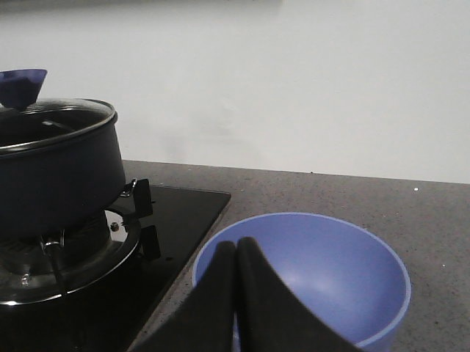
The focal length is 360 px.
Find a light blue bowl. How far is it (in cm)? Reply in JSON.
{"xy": [346, 275], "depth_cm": 29.8}
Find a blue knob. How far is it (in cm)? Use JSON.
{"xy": [20, 84], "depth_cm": 33.6}
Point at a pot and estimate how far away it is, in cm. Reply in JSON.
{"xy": [62, 170], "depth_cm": 31.6}
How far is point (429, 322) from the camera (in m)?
0.296
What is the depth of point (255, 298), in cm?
7.9
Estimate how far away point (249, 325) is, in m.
0.071
